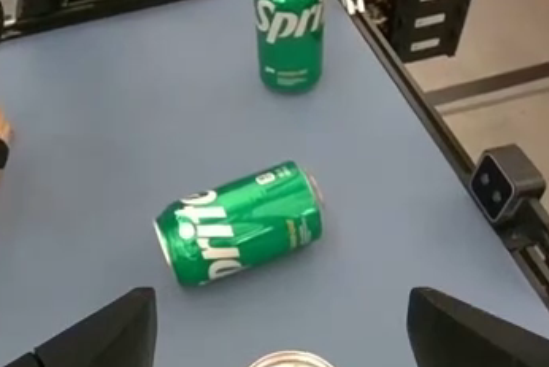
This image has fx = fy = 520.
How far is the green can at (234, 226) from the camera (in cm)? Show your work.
Actual size ≈ 12.1 cm
Endpoints: (164, 251), (320, 196)
Size in the image = √((320 - 164)² + (251 - 196)²) = 165 px
Depth = focal length · actual size / size in the image = 520 · 12.1 / 165 = 38.1 cm
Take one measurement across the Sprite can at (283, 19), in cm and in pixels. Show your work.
Actual size ≈ 6.1 cm
Endpoints: (257, 19), (322, 19)
Size in the image = 322 - 257 = 65 px
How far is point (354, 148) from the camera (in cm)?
49.3
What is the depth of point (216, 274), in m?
0.382
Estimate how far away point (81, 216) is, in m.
0.470
